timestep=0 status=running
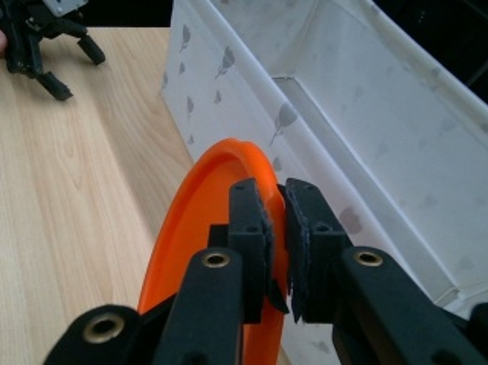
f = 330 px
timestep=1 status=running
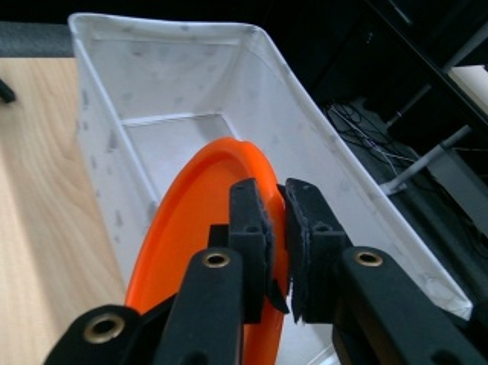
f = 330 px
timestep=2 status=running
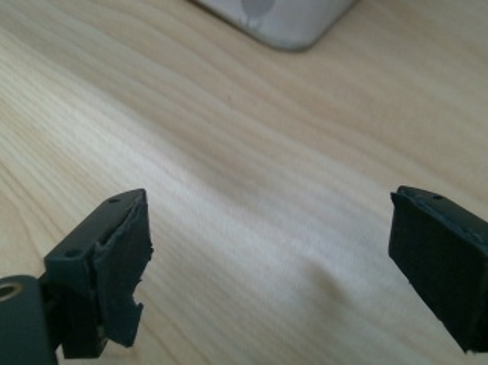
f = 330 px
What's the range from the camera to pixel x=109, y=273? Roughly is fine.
about 7 cm
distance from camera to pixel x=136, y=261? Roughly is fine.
about 8 cm
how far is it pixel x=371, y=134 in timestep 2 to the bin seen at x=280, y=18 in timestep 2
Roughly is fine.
about 7 cm
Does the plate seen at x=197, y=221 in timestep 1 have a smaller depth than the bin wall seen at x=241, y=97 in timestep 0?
yes
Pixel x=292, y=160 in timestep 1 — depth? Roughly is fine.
about 52 cm
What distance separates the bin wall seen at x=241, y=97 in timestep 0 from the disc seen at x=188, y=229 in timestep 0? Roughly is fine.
about 14 cm
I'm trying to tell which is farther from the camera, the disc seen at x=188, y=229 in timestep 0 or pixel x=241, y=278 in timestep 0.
the disc seen at x=188, y=229 in timestep 0
